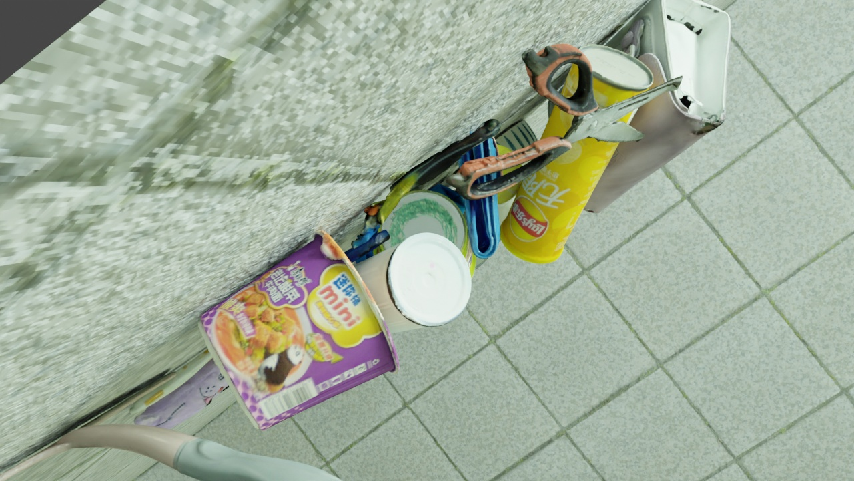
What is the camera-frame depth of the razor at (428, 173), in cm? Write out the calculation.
Edge pixels: (357, 236), (497, 120)
Physical size across the view ≈ 13.7 cm
Size in the image = √((497 − 357)² + (236 − 120)²) = 182 px
Focal length ≈ 610 px
Distance = focal length × physical size ÷ size in the image = 610 × 13.7 ÷ 182 = 45.9 cm
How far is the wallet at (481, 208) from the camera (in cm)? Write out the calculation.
Edge pixels: (477, 145), (485, 259)
Physical size across the view ≈ 10.3 cm
Size in the image = √((485 − 477)² + (259 − 145)²) = 114 px
Distance = focal length × physical size ÷ size in the image = 610 × 10.3 ÷ 114 = 55.1 cm
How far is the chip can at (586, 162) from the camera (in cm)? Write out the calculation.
Edge pixels: (623, 52), (514, 255)
Physical size across the view ≈ 22.2 cm
Size in the image = √((623 − 514)² + (255 − 52)²) = 230 px
Distance = focal length × physical size ÷ size in the image = 610 × 22.2 ÷ 230 = 58.9 cm
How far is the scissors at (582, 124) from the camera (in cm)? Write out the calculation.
Edge pixels: (459, 167), (679, 85)
Physical size across the view ≈ 17.8 cm
Size in the image = √((679 − 459)² + (167 − 85)²) = 235 px
Distance = focal length × physical size ÷ size in the image = 610 × 17.8 ÷ 235 = 46.2 cm
